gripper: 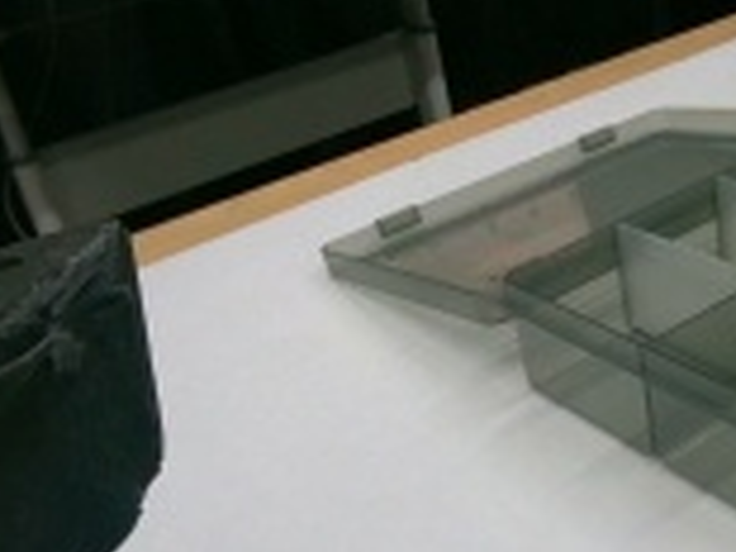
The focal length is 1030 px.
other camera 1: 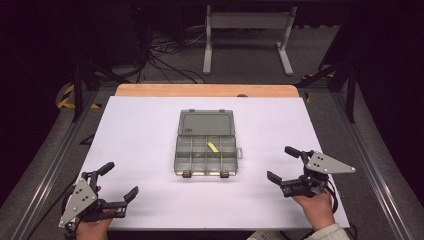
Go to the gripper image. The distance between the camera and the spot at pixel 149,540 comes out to 31.3 cm.
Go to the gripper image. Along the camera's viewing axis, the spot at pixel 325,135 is 200.9 cm out.
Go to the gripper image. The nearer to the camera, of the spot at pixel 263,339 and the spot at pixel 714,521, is the spot at pixel 714,521.
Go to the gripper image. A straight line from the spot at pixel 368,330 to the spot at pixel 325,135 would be 163.4 cm long.
